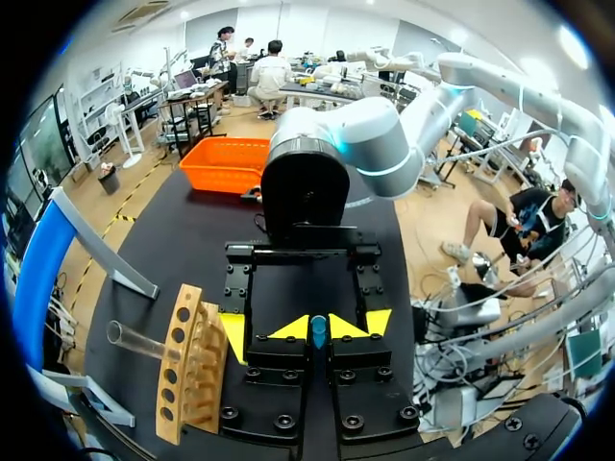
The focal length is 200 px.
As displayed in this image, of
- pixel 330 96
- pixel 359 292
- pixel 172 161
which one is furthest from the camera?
pixel 172 161

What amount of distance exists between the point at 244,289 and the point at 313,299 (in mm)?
225

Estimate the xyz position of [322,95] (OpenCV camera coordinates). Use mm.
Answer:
(35, -1101, 1266)

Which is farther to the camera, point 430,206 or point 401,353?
point 430,206

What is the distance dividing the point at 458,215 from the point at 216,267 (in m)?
2.31

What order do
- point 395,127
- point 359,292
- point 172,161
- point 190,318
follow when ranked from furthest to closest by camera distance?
point 172,161 → point 395,127 → point 190,318 → point 359,292

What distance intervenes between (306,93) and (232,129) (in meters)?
1.51

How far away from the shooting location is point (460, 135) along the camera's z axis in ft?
5.17

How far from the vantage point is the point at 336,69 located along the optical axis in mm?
1537

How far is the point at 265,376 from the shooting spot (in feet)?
0.21

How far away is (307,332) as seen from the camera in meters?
0.09

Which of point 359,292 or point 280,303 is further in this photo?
point 280,303

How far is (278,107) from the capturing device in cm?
278.9

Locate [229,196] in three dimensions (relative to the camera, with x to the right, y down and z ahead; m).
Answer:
(-0.222, -0.111, 0.471)

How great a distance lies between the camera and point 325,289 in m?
0.37

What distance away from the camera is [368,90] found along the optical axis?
3.69 metres

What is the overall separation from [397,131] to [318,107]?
8.870ft

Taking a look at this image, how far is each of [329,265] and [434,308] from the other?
2.860 feet

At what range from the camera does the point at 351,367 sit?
71 mm

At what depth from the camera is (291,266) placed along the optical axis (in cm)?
38.4

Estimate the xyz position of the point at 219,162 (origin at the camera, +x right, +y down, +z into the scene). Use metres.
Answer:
(-0.295, -0.234, 0.532)

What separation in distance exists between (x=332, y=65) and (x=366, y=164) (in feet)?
6.74
